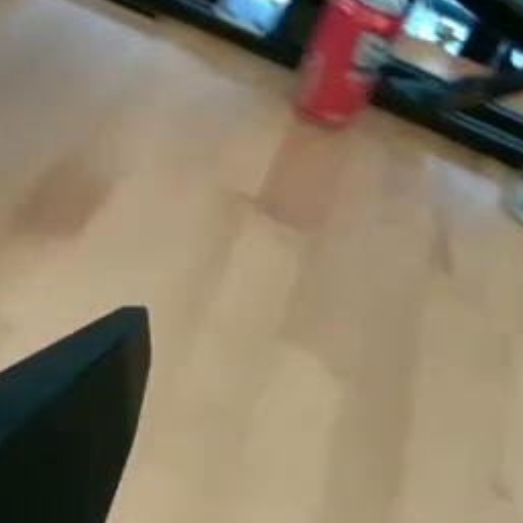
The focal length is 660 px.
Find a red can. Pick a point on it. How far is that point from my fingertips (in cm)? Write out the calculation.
Where the fingertips would meet: at (351, 333), depth: about 11.0 cm
Red can: at (359, 25), depth: about 51.5 cm
Ahead = object depth - fingertip depth = 51.5 - 11.0 = 40.5 cm
Right of the fingertips: about 4.3 cm
Down from the fingertips: about -17.0 cm
Straight-line distance = sqrt(ahead^2 + right^2 + down^2) = sqrt(40.5^2 + 4.3^2 + (-17.0)^2) = 44.1 cm
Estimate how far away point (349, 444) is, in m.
0.383
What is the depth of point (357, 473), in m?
0.373
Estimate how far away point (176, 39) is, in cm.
60.4
